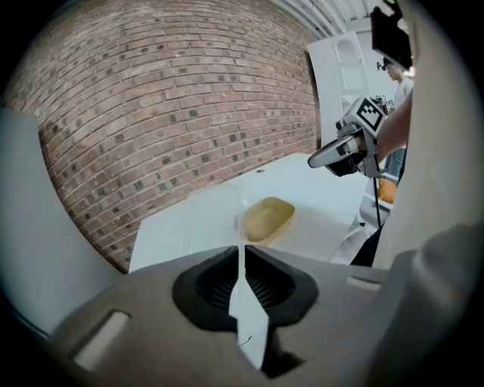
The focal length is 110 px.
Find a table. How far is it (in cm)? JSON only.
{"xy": [324, 200], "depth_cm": 36.2}
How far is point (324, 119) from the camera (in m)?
0.972
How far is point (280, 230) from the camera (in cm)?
28.4
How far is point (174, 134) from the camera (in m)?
0.461
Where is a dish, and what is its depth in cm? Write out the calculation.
Position in the image: (268, 218)
Edges: (246, 239), (285, 201)
Apparent size = √((285 - 246)² + (239 - 201)²) = 54 px
Actual size ≈ 16.4 cm
Depth = focal length × actual size / apparent size = 110 × 16.4 / 54 = 33.4 cm
